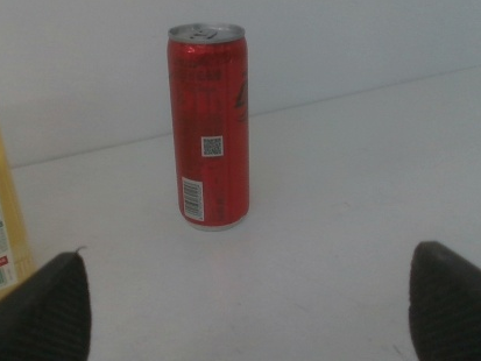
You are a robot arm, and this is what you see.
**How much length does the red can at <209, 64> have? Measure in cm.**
15

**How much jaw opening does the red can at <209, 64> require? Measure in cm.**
5

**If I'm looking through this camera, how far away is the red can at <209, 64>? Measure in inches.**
13

